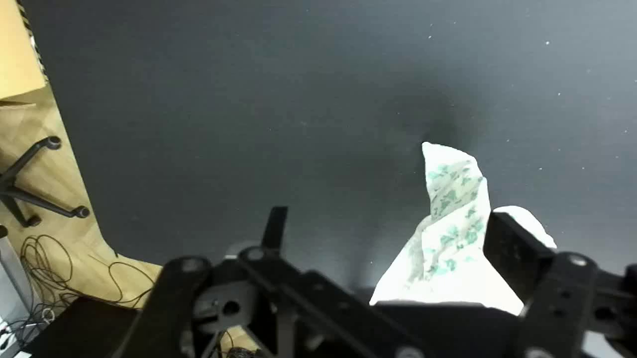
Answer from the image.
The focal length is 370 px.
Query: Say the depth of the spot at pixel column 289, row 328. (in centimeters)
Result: 9.7
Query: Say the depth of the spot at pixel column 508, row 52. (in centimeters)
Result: 40.3
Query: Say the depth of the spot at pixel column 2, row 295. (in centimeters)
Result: 225.4
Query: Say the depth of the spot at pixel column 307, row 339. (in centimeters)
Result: 10.1
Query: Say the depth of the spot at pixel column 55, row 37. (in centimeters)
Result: 54.0
